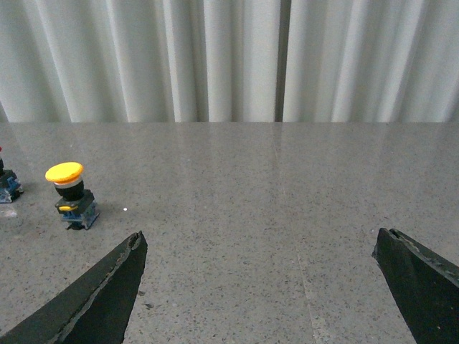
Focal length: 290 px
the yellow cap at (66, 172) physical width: 4cm
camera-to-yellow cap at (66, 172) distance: 31cm
